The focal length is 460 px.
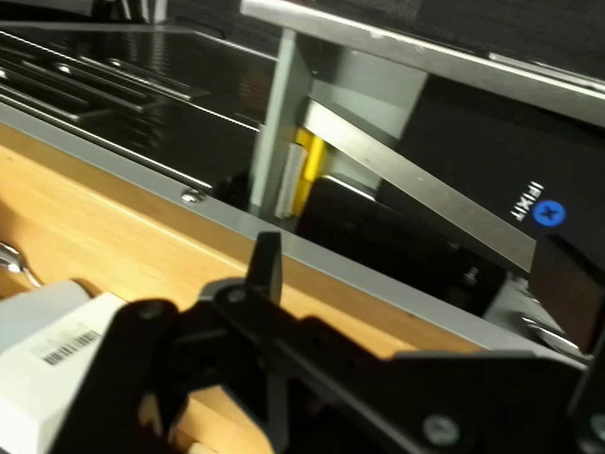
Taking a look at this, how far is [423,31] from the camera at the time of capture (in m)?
0.33

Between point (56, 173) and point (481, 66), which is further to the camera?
point (56, 173)

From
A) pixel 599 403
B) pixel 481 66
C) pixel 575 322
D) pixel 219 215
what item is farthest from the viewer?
pixel 219 215

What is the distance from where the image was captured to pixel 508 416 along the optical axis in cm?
7.8

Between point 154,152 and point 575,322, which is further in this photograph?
point 154,152

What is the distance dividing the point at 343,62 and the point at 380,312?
21.8 cm

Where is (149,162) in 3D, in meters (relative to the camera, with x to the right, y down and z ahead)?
(-0.155, -0.066, 0.477)

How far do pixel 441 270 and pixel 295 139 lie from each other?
0.592 feet

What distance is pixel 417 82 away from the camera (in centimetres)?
37.8

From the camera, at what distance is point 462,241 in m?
0.39

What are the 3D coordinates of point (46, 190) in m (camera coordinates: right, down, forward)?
(-0.239, -0.035, 0.446)

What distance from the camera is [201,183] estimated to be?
17.75 inches

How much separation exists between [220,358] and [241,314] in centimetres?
1.6

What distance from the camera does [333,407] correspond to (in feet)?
0.26

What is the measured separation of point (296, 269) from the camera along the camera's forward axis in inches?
14.34

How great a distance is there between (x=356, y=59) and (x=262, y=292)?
32.4 centimetres

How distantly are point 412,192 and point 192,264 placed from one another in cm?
19.4

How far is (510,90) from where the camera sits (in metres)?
0.29

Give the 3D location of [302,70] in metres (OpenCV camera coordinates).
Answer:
(0.001, -0.133, 0.392)

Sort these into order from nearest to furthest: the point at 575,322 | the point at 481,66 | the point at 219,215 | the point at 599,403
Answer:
1. the point at 599,403
2. the point at 575,322
3. the point at 481,66
4. the point at 219,215

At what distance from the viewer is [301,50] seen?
377 mm

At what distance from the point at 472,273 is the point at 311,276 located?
0.477 ft

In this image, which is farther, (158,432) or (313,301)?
(313,301)
